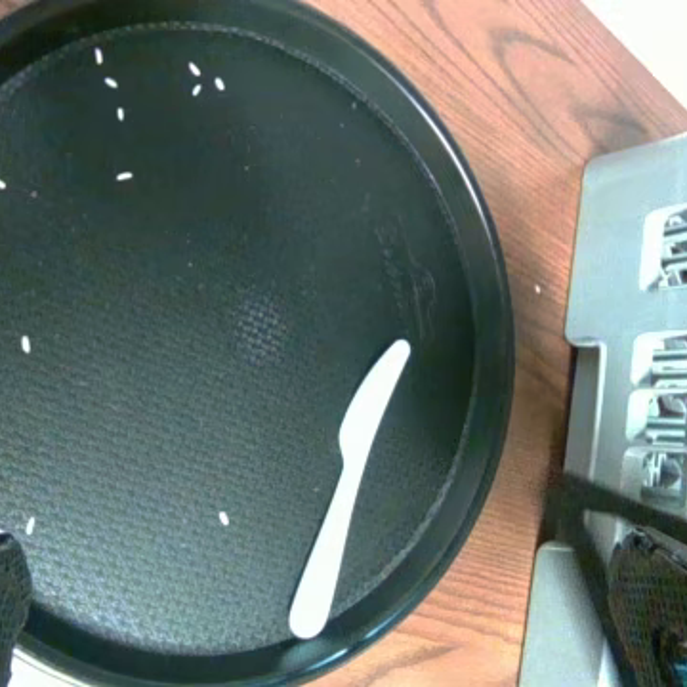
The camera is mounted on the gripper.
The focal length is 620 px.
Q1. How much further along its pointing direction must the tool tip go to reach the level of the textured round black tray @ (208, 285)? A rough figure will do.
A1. 9 inches

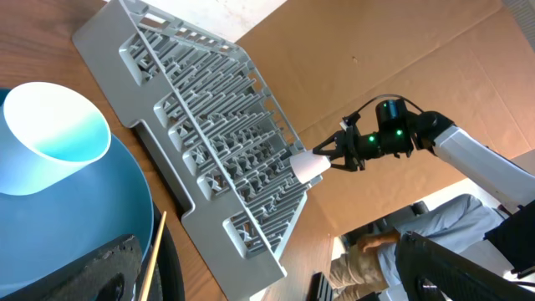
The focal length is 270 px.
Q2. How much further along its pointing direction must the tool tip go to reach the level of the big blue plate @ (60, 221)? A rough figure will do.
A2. 5 inches

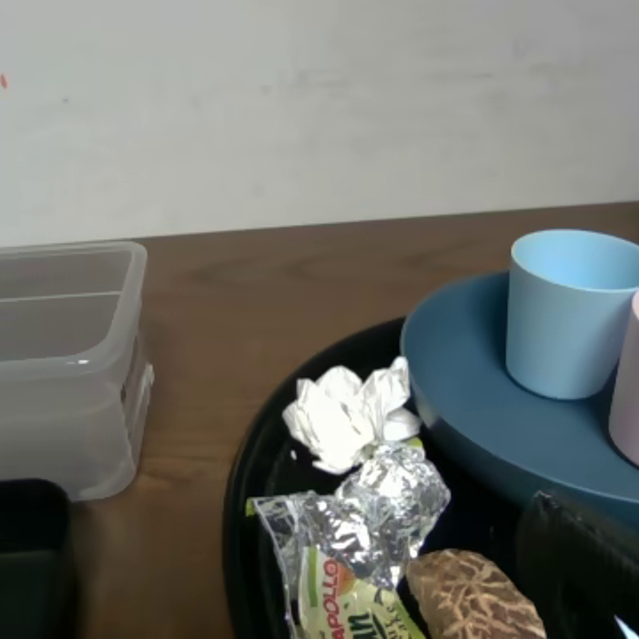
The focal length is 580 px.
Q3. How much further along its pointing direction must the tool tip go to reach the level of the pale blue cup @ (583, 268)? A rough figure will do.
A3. 10 inches

